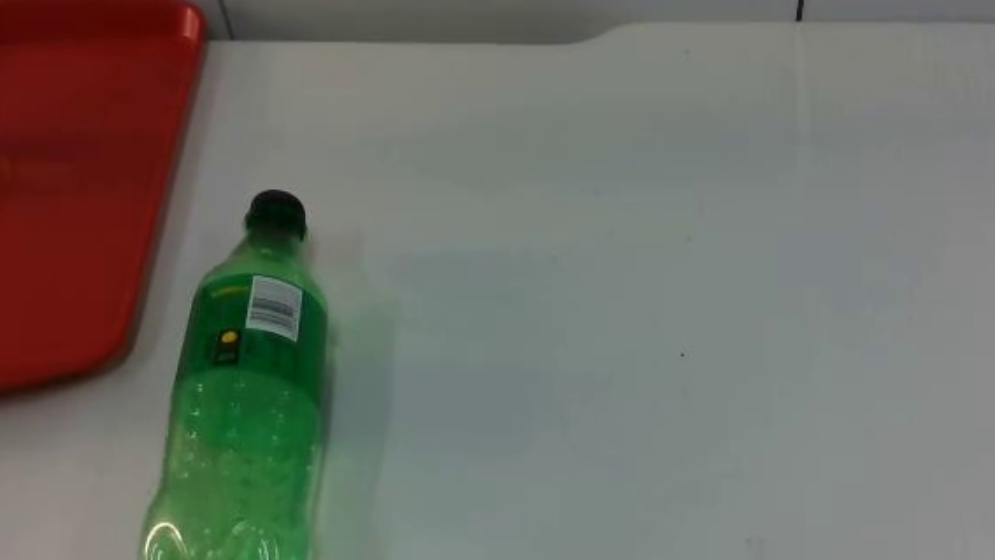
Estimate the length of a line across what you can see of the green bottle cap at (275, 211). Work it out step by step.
Physical size ≈ 2.7 cm
Edge pixels: (250, 207), (303, 217)
Size in pixels = √((303 - 250)² + (217 - 207)²) = 54 px
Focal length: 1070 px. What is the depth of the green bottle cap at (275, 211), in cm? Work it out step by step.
Distance from the camera = focal length × physical size / size in pixels = 1070 × 2.7 / 54 = 53.5 cm
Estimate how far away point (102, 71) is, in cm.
71.6
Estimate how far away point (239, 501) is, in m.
0.429
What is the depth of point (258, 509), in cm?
42.9
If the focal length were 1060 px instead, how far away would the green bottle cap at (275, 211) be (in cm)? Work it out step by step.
Distance from the camera = focal length × physical size / size in pixels = 1060 × 2.7 / 54 = 53.0 cm
